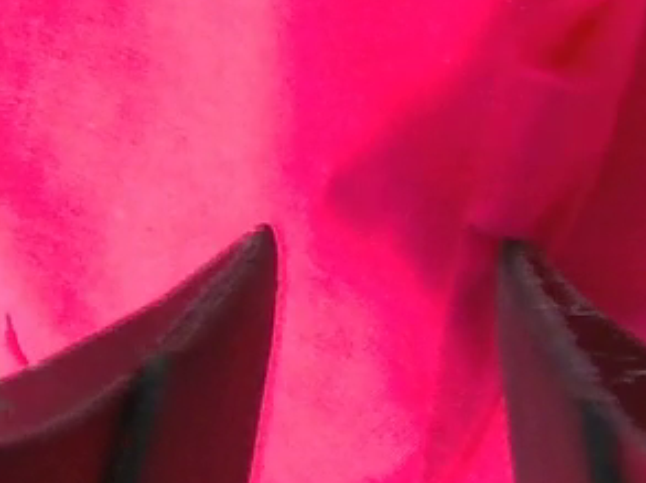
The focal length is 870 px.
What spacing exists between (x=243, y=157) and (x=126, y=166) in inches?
1.12

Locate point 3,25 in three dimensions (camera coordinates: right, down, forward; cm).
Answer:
(-6.2, -4.2, 17.1)

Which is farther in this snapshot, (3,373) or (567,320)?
(3,373)

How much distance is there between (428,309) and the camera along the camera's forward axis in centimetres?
16.4

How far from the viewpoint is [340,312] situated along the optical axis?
0.174m

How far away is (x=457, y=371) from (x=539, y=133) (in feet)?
0.170

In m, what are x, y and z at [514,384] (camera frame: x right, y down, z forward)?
(0.026, 0.020, 0.119)

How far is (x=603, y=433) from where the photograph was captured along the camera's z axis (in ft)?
0.228

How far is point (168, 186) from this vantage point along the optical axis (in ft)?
0.611

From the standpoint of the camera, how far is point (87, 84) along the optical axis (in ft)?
0.582

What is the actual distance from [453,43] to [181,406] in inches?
3.00

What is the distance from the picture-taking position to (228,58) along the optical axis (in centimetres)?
16.6

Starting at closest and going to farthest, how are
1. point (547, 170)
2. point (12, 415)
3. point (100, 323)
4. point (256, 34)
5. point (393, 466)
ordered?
1. point (12, 415)
2. point (547, 170)
3. point (256, 34)
4. point (393, 466)
5. point (100, 323)

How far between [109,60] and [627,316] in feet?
0.361

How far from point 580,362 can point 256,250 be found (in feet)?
0.202

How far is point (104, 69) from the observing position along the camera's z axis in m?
0.175

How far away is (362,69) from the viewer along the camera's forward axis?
0.494 feet

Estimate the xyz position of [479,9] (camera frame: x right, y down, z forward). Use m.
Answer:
(0.025, -0.037, 0.135)

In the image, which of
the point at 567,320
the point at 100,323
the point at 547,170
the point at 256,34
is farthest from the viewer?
the point at 100,323

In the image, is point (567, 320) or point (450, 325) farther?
point (450, 325)

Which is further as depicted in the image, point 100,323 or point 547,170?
point 100,323

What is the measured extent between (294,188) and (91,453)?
103 mm

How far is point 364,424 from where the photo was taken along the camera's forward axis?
7.13 inches
